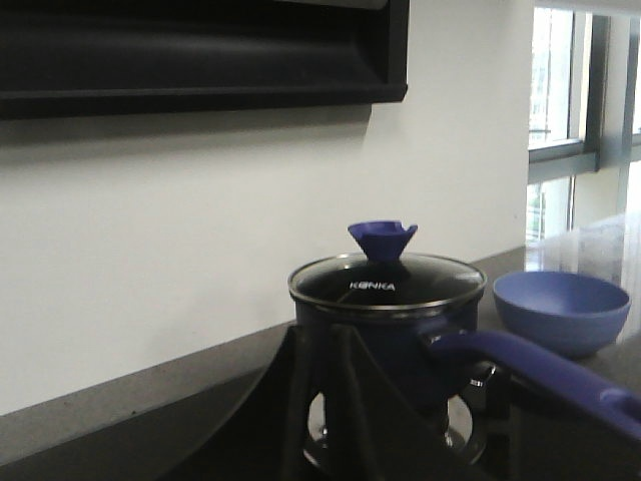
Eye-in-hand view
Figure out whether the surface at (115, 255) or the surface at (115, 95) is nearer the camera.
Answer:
surface at (115, 95)
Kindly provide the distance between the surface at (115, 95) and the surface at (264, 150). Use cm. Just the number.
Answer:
20.9
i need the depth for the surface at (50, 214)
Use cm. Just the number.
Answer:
51.6
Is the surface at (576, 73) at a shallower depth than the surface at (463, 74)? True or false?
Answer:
false
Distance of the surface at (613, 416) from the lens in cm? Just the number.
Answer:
22.0
